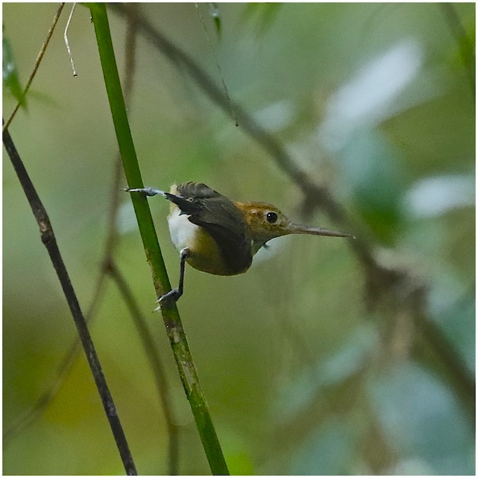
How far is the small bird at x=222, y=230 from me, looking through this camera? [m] 0.387m
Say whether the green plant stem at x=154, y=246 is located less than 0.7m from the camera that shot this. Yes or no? yes
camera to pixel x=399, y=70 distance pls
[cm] 42.1cm
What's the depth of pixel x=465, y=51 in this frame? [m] 0.417m
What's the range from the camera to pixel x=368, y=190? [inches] 16.8in
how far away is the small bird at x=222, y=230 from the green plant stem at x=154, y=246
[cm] 3.7cm
